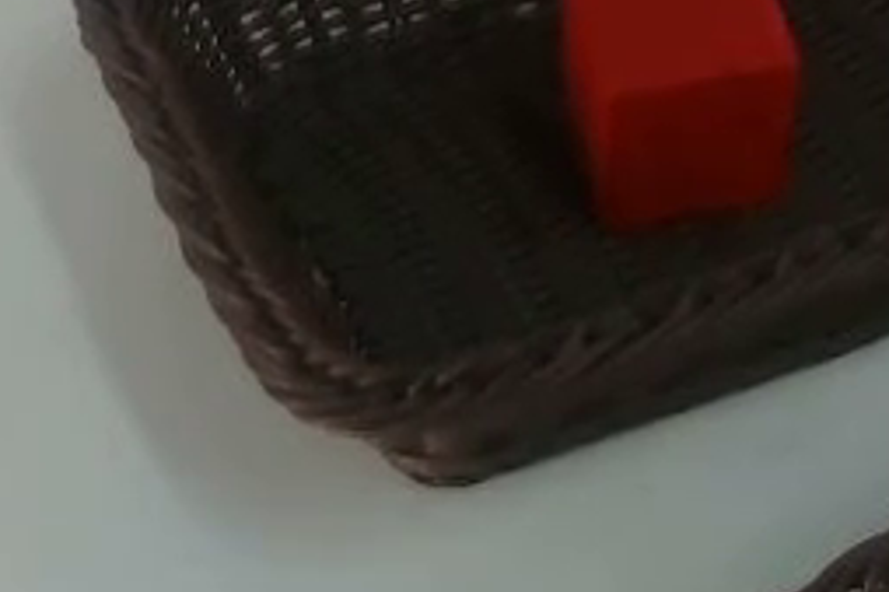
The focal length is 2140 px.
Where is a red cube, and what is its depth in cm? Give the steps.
Position in the image: (684, 61)
Opposite edges: (573, 101), (799, 56)
Apparent size = √((799 - 573)² + (101 - 56)²) = 230 px
Real size ≈ 5.6 cm
Distance from the camera = focal length · real size / apparent size = 2140 · 5.6 / 230 = 52.1 cm
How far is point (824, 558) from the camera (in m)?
0.528
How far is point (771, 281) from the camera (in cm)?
48.7
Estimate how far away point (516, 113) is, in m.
0.594
